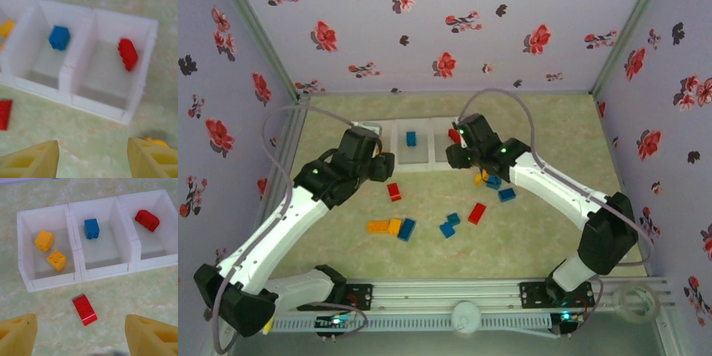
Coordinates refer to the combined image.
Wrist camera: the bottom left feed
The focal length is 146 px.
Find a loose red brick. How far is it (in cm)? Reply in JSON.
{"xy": [85, 309], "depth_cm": 31.2}
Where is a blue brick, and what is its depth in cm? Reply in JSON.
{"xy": [91, 228], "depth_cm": 36.7}
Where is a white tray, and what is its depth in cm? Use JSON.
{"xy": [105, 272], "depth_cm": 32.1}
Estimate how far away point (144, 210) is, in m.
0.387
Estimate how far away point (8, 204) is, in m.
0.446
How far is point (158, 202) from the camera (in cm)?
36.8
